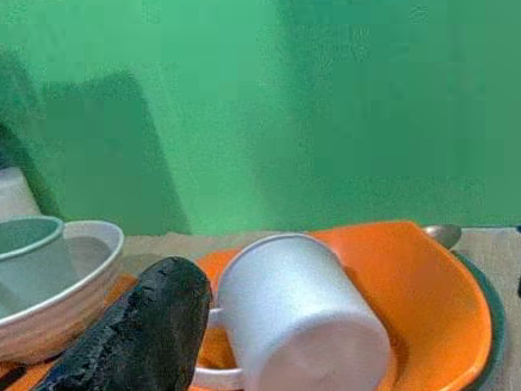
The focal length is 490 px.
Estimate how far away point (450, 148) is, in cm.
41.2
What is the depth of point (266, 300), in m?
0.247
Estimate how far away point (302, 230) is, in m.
0.492
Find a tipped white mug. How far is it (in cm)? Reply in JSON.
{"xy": [301, 326], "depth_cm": 22.8}
